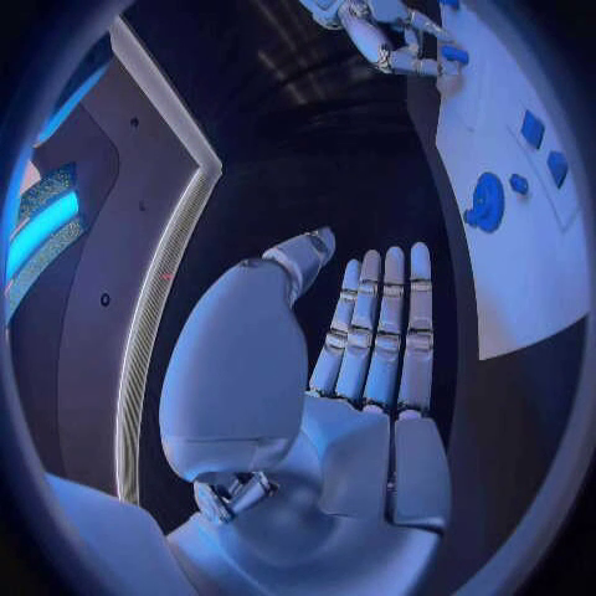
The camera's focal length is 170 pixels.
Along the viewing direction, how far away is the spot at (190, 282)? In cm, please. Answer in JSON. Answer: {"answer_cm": 102.4}
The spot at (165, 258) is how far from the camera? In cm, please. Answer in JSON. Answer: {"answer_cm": 107.2}
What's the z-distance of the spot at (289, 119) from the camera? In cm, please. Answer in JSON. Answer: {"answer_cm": 105.7}
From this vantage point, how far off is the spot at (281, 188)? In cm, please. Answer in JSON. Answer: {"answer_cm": 94.1}
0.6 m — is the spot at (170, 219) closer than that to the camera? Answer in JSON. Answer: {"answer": false}
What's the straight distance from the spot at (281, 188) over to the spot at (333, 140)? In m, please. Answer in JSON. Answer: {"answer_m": 0.437}
